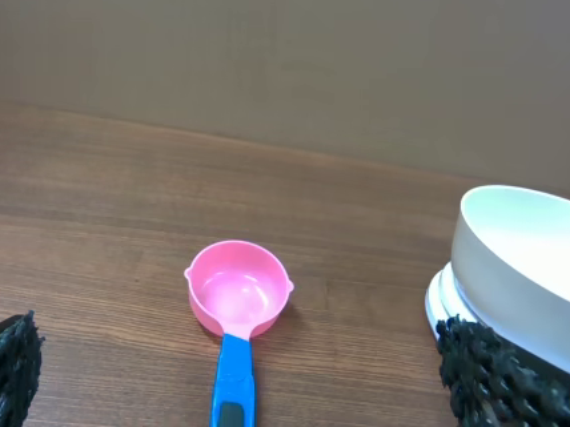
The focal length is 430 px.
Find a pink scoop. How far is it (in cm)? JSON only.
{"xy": [241, 286], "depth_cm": 34.4}
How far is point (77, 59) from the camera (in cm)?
58.5
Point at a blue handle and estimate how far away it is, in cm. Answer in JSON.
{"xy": [232, 405], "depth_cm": 24.6}
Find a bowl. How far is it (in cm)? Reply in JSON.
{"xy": [564, 273], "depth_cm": 36.4}
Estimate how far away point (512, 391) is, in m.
0.07
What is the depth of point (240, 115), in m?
0.61
